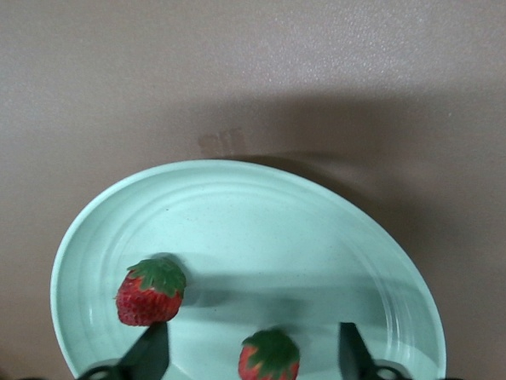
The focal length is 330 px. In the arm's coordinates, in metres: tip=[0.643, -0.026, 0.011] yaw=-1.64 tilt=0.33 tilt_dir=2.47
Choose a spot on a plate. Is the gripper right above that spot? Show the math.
Plate: pixel (358, 256)
Where the gripper would land: (254, 333)
Error right in the image ≈ 0.047 m
Error up in the image ≈ 0.042 m
Image right, in the arm's axes = (cos(yaw), sin(yaw)) = (cos(-1.64), sin(-1.64)) = (-0.069, -0.998)
Image up, in the arm's axes = (-sin(yaw), cos(yaw)) = (0.998, -0.069)
Move = error right × image right + error up × image up = 0.047 × (-0.069, -0.998) + 0.042 × (0.998, -0.069) = (0.039, -0.050) m
Goal = tip + move = (0.643, -0.026) + (0.039, -0.050) = (0.682, -0.076) m
Distance to move = √(0.039² + (-0.050)²) = 0.063 m
Lined up (within 0.02 m)? 0.063 ≥ 0.02, so no
